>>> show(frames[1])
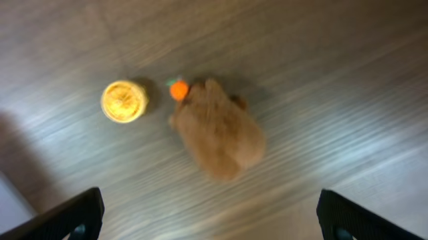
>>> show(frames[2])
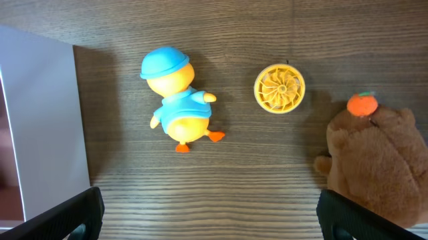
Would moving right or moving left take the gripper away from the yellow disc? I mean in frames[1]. right
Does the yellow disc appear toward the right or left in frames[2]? right
